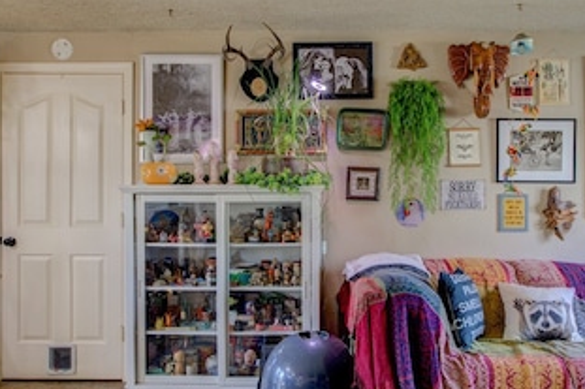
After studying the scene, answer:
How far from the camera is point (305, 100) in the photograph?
3.52 meters

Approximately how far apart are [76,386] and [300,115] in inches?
89.4

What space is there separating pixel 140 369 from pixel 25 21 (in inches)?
88.6

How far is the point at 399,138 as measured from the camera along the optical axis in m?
3.55

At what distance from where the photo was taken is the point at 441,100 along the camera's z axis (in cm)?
359

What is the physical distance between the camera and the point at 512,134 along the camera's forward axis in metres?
3.57

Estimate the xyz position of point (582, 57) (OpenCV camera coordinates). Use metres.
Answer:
(1.90, -0.90, 3.55)

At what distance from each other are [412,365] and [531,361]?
561 mm

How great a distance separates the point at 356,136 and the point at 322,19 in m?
0.75

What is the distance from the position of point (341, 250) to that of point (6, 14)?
8.17 feet

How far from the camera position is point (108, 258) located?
3.70 m

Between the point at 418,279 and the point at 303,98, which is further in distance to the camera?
the point at 303,98

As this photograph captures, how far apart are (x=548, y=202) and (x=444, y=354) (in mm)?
1585

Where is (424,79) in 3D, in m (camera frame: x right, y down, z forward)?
(0.87, -0.75, 3.60)

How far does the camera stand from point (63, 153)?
3.74 meters

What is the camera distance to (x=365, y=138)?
3592 mm

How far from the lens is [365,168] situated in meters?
3.61

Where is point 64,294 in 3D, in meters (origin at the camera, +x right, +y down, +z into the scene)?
(-1.49, 0.66, 3.71)

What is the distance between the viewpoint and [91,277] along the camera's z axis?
12.1 feet
